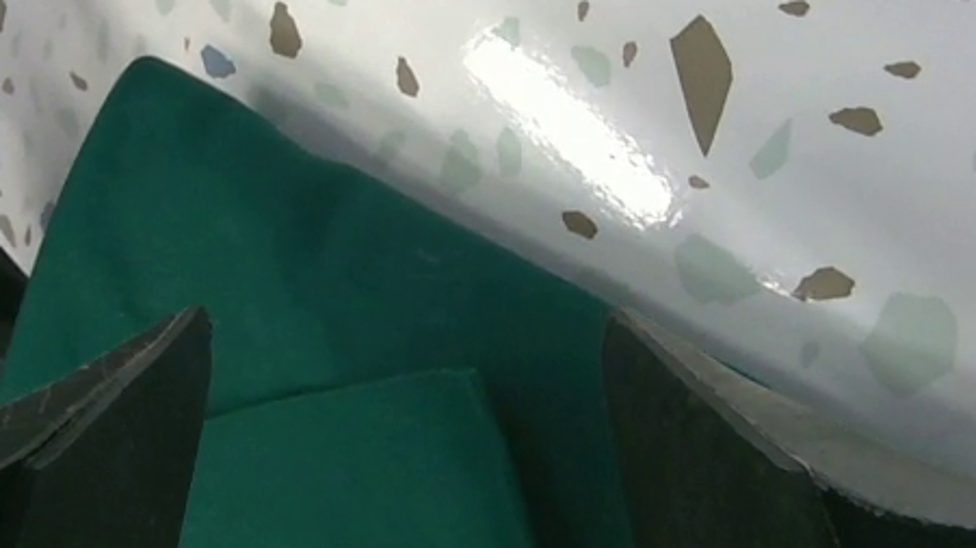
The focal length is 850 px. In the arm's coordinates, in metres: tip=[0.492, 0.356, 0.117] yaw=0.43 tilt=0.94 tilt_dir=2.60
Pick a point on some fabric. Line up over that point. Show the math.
Fabric: pixel (334, 286)
Spot straight below the gripper: (633, 249)
Gap right in the picture ≈ -0.057 m
Gap up in the picture ≈ -0.008 m
Picture right, in the arm's axes = (cos(yaw), sin(yaw)) = (cos(0.43), sin(0.43)) = (0.909, 0.417)
Picture up, in the arm's axes = (-sin(yaw), cos(yaw)) = (-0.417, 0.909)
Move = gap right × picture right + gap up × picture up = -0.057 × (0.909, 0.417) + (-0.008) × (-0.417, 0.909) = (-0.048, -0.031) m
New position = tip + move = (0.492, 0.356) + (-0.048, -0.031) = (0.444, 0.325) m
Distance to move = √((-0.048)² + (-0.031)²) = 0.057 m
Lined up before moving (within 0.02 m)? 0.057 ≥ 0.02, so no
